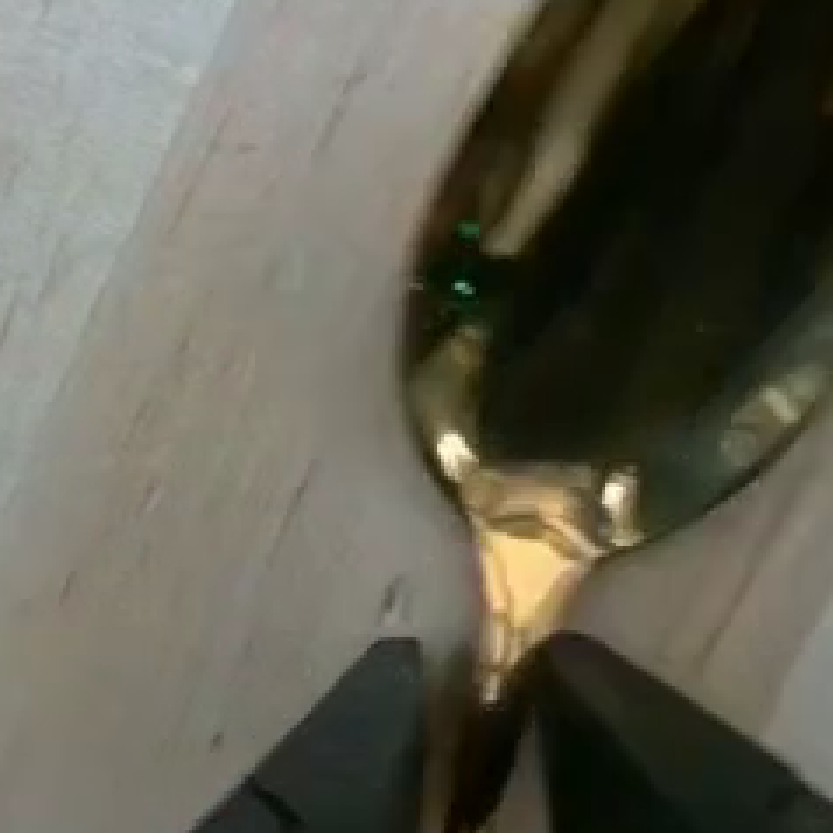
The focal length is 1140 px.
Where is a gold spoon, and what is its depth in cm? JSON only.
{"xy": [701, 176], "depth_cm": 9.9}
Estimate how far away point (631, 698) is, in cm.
9.0
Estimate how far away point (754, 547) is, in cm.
10.7
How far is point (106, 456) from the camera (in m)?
0.096
